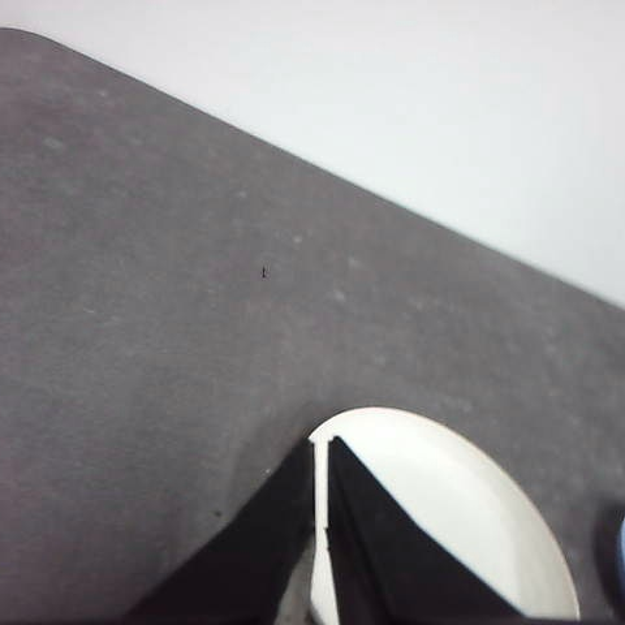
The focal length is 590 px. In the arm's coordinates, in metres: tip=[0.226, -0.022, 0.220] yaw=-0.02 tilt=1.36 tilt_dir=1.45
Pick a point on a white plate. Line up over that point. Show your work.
White plate: at (456, 509)
Where the gripper would land: below the image
Gap right in the image ~ 0.192 m
Gap up in the image ~ 0.183 m
Image right, in the arm's axes = (cos(yaw), sin(yaw)) = (cos(-0.02), sin(-0.02)) = (1.000, -0.020)
Image up, in the arm's axes = (-sin(yaw), cos(yaw)) = (0.020, 1.000)
Move = gap right * image right + gap up * image up = 0.192 * (1.000, -0.020) + 0.183 * (0.020, 1.000) = (0.196, 0.179) m
Target = tip + move = (0.226, -0.022) + (0.196, 0.179) = (0.422, 0.157) m
Length of the move = sqrt(0.196**2 + 0.179**2) = 0.265 m
Lined up before the move (within 0.02 m)? 0.265 >= 0.02, so no
